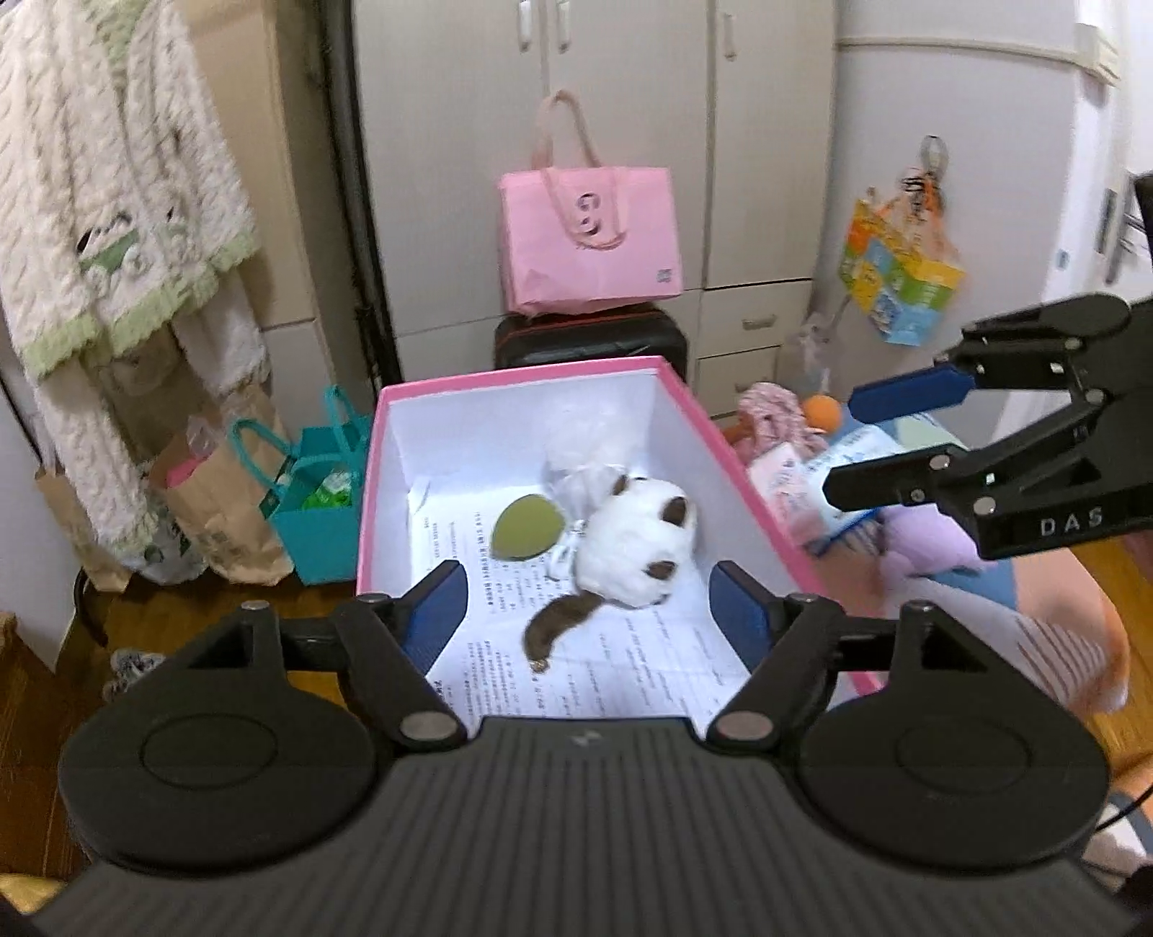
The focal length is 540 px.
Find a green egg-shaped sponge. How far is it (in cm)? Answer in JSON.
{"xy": [525, 530], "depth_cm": 35.9}
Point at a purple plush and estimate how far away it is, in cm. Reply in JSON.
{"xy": [929, 547], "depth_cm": 33.9}
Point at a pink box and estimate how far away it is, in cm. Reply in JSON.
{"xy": [519, 373], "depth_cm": 37.7}
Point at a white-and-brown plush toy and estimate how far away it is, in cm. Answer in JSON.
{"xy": [635, 547], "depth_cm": 31.4}
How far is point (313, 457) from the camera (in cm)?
94.3
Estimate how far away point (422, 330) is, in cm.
104.6
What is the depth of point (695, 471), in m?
0.344
